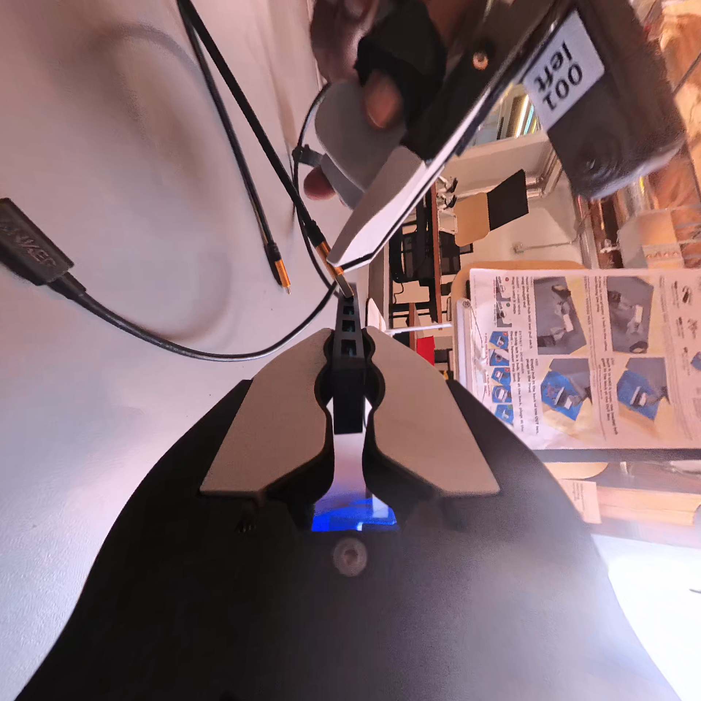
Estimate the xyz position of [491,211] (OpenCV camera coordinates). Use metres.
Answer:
(0.949, -0.937, 1.978)

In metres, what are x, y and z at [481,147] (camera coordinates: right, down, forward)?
(1.986, -3.085, 4.474)

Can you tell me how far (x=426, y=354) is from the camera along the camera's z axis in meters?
1.862

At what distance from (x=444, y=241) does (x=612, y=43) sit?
9.496 ft

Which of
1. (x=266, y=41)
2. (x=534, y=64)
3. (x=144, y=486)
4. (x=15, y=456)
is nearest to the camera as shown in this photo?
(x=144, y=486)

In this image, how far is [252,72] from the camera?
0.209 meters

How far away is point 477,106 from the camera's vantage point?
11.7 centimetres

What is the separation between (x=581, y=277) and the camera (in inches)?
18.71

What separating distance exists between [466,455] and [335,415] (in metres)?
0.044

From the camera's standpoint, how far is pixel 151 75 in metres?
0.134

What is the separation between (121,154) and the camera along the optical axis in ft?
0.393

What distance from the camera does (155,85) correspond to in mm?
136

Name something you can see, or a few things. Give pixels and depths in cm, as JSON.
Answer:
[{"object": "instruction sheet", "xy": [592, 352], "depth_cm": 46.5}]

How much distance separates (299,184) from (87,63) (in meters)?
0.182

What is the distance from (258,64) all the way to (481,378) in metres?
0.444

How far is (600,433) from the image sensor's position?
0.451 metres

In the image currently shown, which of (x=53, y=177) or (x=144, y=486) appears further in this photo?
(x=53, y=177)

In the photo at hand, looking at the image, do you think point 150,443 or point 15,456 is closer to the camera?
point 15,456
